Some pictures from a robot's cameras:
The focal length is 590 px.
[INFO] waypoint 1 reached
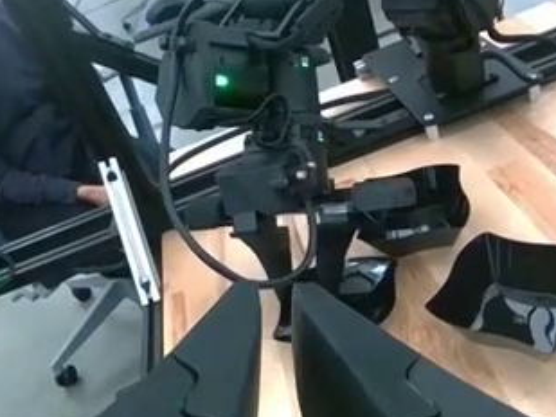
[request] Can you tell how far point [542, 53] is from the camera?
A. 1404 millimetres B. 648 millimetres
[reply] B
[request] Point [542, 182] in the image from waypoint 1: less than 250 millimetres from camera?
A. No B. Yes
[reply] A
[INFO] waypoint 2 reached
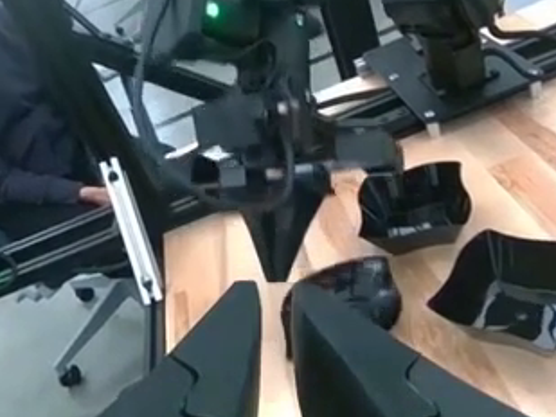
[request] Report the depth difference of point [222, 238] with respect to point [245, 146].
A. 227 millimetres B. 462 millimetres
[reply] A
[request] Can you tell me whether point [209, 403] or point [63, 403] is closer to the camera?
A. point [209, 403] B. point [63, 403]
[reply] A
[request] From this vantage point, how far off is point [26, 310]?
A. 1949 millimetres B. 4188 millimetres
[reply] A
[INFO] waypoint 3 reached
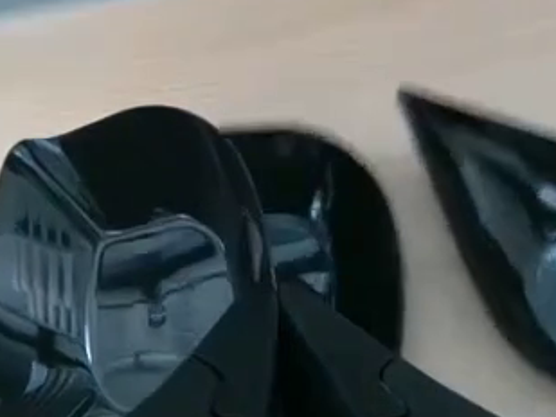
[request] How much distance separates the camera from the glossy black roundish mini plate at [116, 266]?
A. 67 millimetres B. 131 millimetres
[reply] B
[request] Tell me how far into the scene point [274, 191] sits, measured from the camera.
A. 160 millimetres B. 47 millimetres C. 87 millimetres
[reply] A
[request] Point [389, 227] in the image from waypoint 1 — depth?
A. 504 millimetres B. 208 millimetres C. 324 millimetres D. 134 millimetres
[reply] A
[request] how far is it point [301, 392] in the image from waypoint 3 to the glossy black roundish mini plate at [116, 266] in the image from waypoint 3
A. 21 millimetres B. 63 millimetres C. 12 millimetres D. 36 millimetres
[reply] B
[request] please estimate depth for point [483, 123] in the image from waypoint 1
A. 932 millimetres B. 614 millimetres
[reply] B
